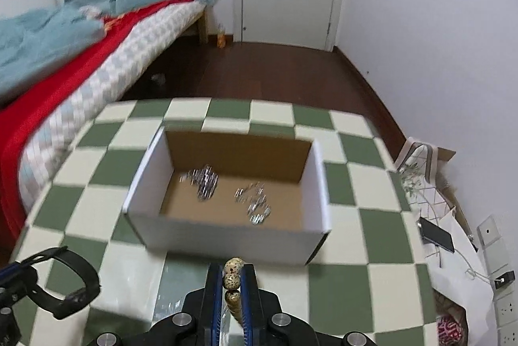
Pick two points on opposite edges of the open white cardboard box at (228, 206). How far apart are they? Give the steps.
Physical size ≈ 13.3 cm
Edges: (222, 257), (237, 133)
Apparent size = √((237 − 222)² + (257 − 133)²) = 125 px
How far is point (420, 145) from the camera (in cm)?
55.4
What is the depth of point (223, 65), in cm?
148.6
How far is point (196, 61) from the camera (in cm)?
153.3
